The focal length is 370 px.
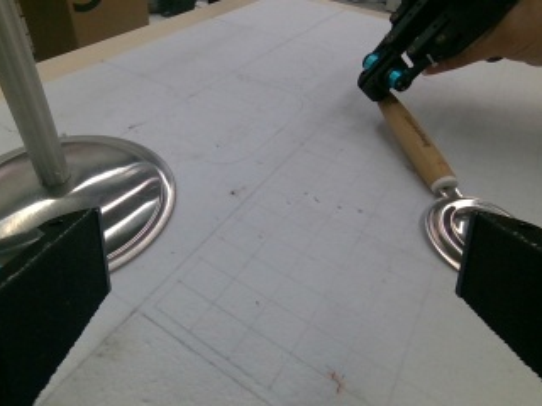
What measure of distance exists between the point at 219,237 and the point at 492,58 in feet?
0.943

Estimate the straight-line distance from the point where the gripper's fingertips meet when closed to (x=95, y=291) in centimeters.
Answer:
5.4

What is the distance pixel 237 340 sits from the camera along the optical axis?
0.597 ft

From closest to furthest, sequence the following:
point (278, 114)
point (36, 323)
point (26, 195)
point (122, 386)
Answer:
1. point (36, 323)
2. point (122, 386)
3. point (26, 195)
4. point (278, 114)

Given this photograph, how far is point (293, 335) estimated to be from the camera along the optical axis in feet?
0.616

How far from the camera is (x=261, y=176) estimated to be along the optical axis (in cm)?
27.8

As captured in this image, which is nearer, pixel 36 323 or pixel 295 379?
pixel 36 323

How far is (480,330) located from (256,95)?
0.900ft

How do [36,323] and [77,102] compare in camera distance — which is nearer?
[36,323]

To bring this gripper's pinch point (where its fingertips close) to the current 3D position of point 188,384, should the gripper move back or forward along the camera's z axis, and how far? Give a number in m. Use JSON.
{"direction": "forward", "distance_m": 0.050}

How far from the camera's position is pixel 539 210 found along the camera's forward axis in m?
0.284

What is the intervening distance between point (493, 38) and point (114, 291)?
1.094 ft

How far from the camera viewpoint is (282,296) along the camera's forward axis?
0.669 feet

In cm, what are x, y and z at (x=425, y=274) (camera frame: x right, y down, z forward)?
(9.3, 4.3, 22.7)

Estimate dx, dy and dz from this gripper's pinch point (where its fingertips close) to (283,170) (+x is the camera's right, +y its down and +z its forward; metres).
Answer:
(0.008, -0.033, 0.172)

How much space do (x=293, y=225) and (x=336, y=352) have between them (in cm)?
8.6

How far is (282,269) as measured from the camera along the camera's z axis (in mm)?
217

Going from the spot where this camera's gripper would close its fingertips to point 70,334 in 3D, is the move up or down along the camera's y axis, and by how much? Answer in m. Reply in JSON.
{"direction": "down", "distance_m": 0.019}

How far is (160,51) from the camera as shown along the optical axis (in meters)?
0.431

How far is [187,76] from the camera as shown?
388 mm

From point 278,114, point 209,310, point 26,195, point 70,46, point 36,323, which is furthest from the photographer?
point 70,46

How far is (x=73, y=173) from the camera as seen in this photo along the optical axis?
0.241m

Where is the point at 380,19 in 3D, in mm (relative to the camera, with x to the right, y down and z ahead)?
(175, -296, 602)

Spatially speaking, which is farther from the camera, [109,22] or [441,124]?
[109,22]

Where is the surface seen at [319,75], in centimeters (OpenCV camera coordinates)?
(5.4, -14.5, 42.0)

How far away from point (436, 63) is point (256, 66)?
19.4 cm
